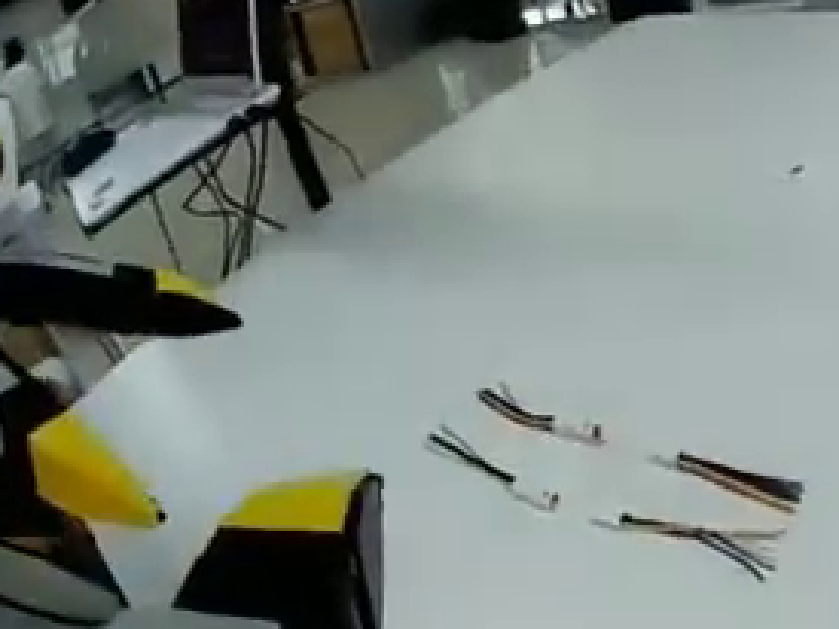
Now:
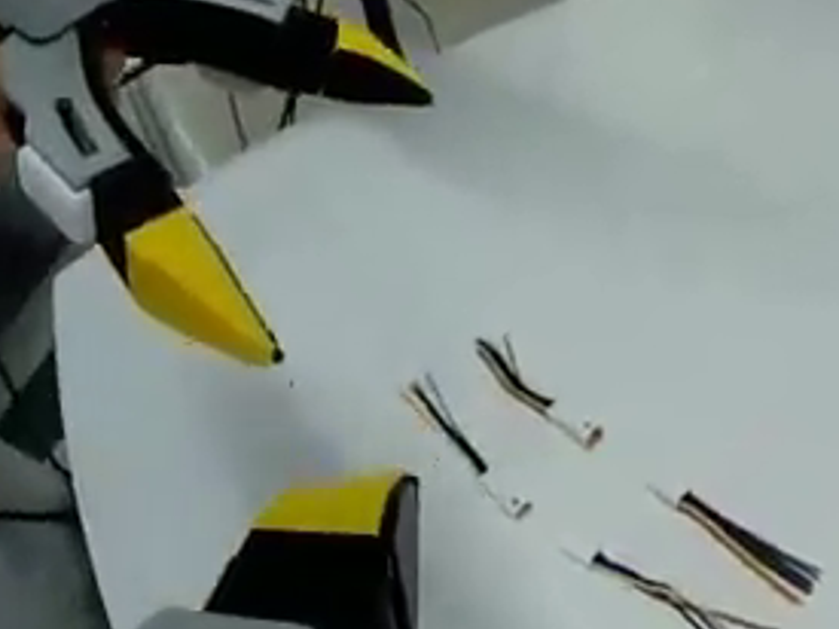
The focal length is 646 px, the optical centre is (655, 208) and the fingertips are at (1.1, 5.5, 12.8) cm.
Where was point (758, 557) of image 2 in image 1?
[753, 486]
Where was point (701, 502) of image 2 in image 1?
[695, 458]
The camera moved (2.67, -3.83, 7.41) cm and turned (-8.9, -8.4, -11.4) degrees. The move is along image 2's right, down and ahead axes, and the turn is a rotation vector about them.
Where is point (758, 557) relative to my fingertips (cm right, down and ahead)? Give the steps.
Match in image 1: (753, 486)
Lens distortion: too large to triangulate
Estimated depth ≈ 22.6 cm
Right of the camera ≈ 4.0 cm
Down from the camera ≈ 13.8 cm
From the fingertips = (right, down, depth) - fingertips = (4.0, 13.8, 22.6) - (1.1, 5.5, 12.8) = (2.9, 8.3, 9.8) cm
Is that point where the fingertips would close? no
